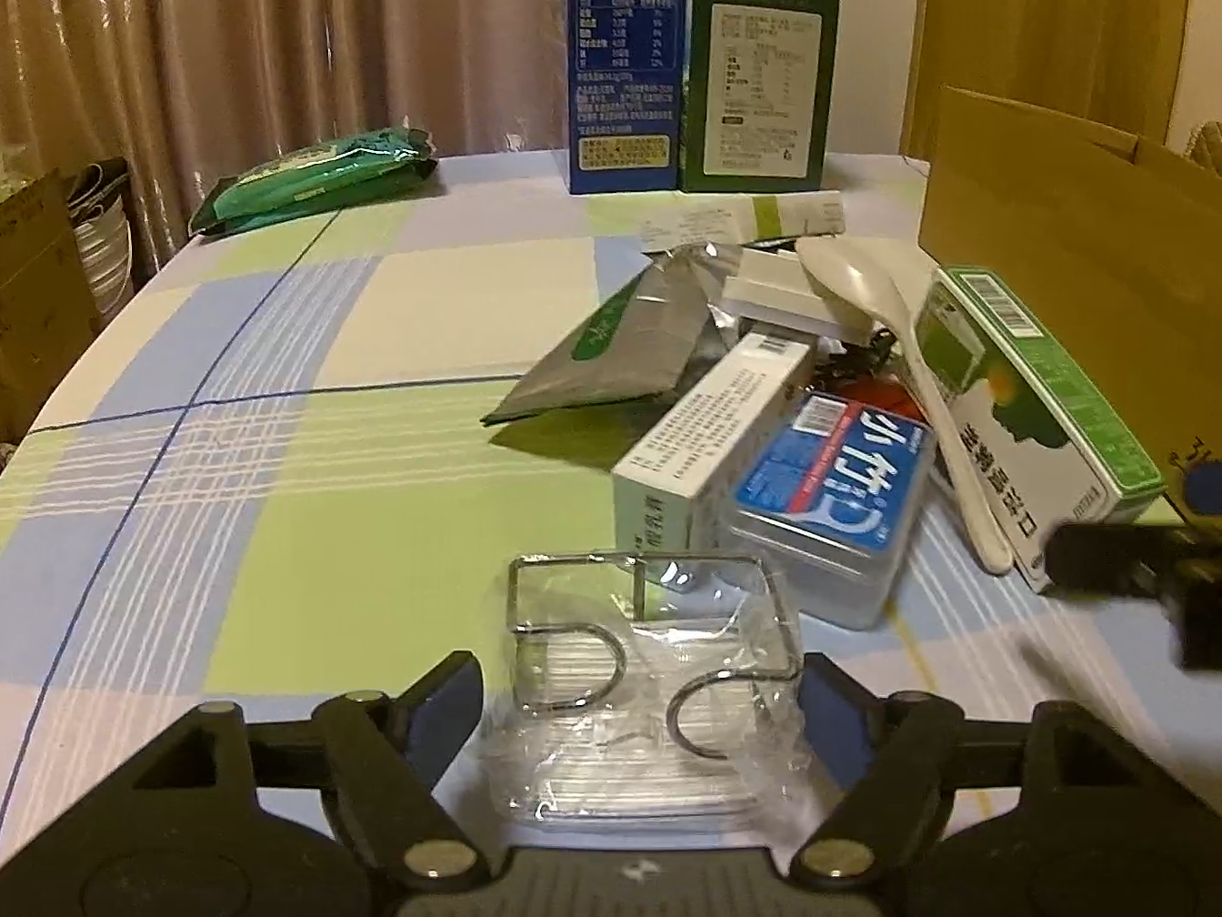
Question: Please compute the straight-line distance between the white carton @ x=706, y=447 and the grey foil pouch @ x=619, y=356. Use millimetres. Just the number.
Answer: 68

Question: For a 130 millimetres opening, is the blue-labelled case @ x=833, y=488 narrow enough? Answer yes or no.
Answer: Yes.

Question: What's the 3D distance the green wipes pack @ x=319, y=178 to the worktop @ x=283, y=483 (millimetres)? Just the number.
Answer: 377

